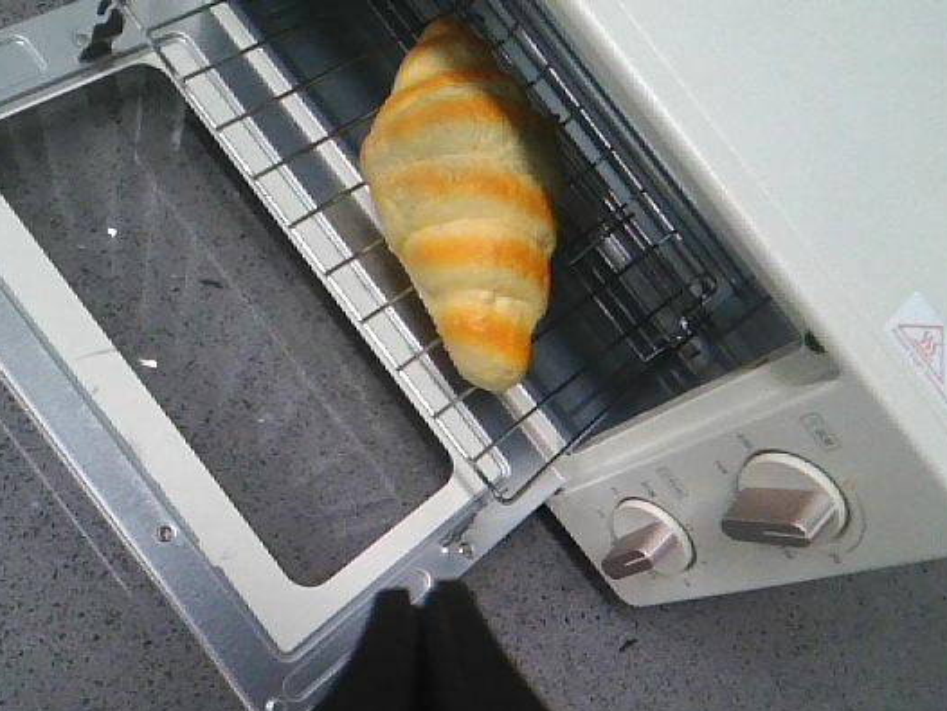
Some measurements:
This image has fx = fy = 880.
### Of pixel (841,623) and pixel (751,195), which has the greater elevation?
pixel (751,195)

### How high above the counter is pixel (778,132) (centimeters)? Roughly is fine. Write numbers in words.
twenty centimetres

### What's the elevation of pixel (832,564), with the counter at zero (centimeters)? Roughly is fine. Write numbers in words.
fifteen centimetres

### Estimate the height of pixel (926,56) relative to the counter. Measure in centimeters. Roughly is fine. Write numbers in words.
twenty centimetres

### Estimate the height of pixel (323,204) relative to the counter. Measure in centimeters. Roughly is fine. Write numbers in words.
four centimetres

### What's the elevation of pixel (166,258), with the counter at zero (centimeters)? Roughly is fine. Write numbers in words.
zero centimetres

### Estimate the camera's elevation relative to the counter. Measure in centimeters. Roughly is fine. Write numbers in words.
thirty-seven centimetres

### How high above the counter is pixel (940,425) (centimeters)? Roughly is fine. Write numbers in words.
twenty centimetres

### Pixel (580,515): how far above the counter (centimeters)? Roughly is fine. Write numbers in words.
five centimetres

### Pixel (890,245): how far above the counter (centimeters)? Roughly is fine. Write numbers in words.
twenty centimetres

